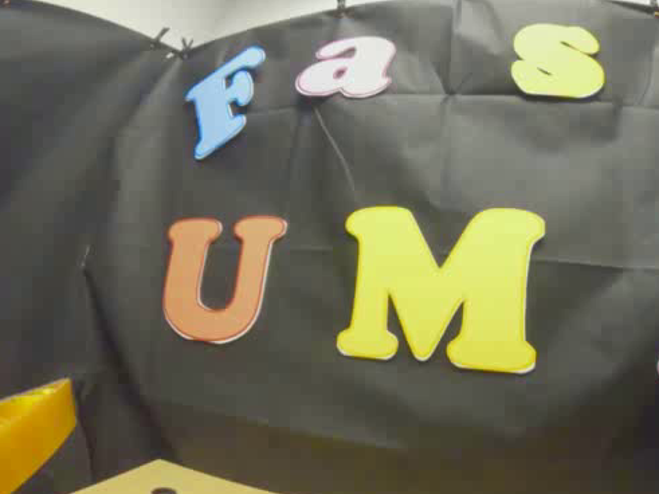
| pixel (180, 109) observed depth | 1.18 m |
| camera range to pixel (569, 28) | 0.81 m |
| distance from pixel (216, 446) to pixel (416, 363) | 0.49 m |
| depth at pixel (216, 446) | 0.82 m |
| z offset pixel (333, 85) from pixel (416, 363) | 0.31 m |
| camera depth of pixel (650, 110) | 0.68 m |
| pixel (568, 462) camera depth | 0.55 m |
